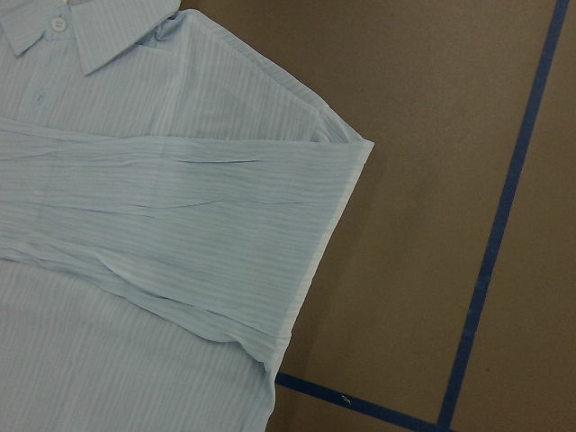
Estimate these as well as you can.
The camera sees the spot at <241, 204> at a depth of 0.343 metres.
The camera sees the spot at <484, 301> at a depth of 0.327 metres.
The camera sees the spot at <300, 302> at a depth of 0.323 metres.
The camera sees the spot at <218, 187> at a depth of 0.346 metres.
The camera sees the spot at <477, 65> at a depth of 0.348 metres.
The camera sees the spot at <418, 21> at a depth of 0.355 metres.
